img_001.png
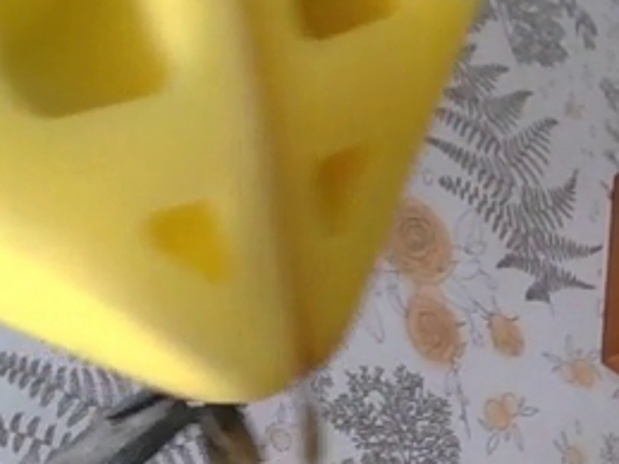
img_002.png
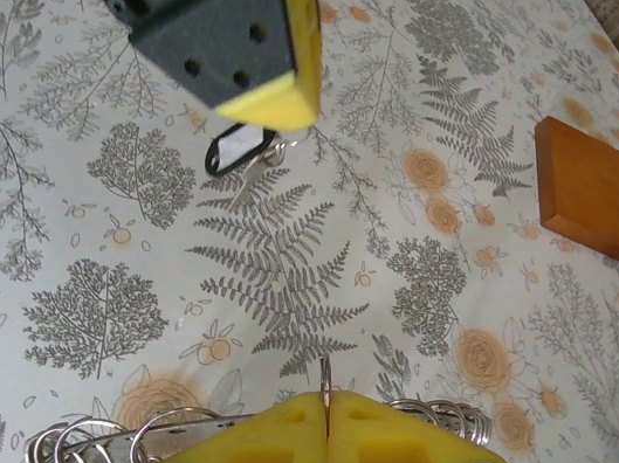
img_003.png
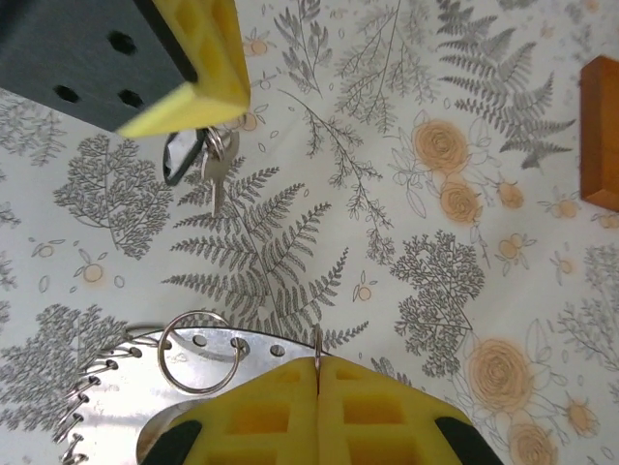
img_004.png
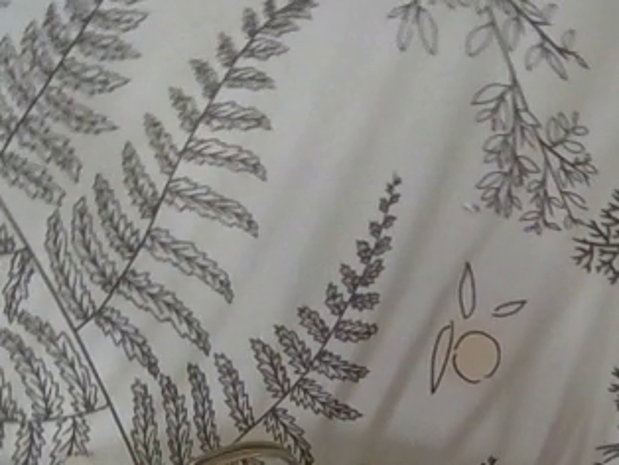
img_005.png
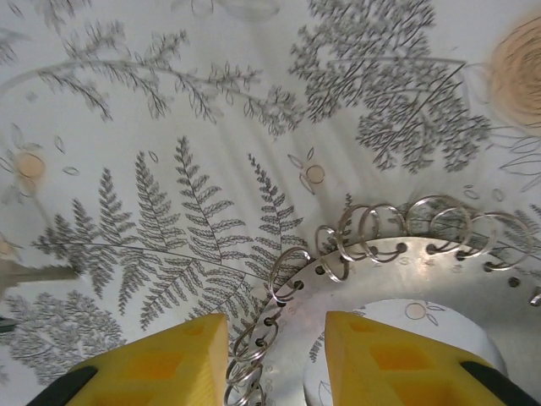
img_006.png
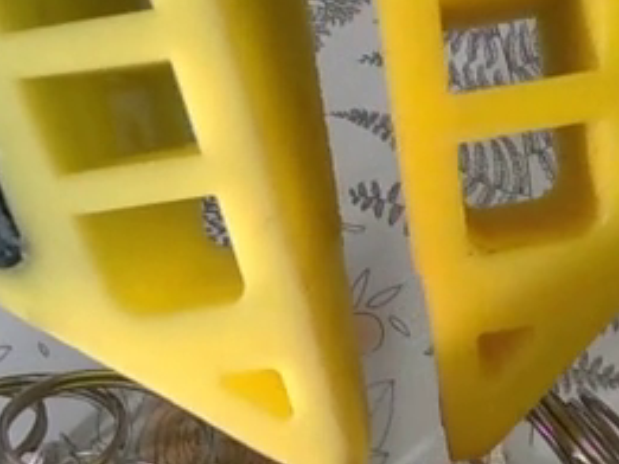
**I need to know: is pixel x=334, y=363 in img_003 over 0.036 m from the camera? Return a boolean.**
true

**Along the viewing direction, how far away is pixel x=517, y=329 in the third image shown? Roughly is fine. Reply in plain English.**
From where the picture was taken, pixel x=517, y=329 in the third image shown is about 0.23 m away.

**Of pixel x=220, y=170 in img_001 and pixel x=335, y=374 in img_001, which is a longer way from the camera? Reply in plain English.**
Between pixel x=220, y=170 in img_001 and pixel x=335, y=374 in img_001, the one lying at greater depth is pixel x=335, y=374 in img_001.

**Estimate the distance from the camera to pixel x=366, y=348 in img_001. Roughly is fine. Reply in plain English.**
The distance from the camera to pixel x=366, y=348 in img_001 is 0.35 m.

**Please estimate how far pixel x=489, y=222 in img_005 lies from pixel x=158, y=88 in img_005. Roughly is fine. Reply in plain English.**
The 3D distance between pixel x=489, y=222 in img_005 and pixel x=158, y=88 in img_005 comes to 0.14 m.

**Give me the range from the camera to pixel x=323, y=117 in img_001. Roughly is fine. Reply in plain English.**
The z-distance from the camera to pixel x=323, y=117 in img_001 is 0.06 m.

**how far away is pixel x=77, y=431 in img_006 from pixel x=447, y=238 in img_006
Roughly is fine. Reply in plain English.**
Pixel x=447, y=238 in img_006 and pixel x=77, y=431 in img_006 sit about 0.17 m from each other.

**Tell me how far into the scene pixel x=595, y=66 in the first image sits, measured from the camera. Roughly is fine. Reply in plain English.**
Pixel x=595, y=66 in the first image is at a depth of 0.54 m.

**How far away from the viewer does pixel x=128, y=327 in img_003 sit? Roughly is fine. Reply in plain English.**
The depth at pixel x=128, y=327 in img_003 is 0.19 m.

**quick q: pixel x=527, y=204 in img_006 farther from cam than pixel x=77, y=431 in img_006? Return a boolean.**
false

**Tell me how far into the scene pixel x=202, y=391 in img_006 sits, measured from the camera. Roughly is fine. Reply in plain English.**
Pixel x=202, y=391 in img_006 appears at a camera distance of 0.08 m.

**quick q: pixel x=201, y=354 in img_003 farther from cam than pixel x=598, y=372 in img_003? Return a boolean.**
false

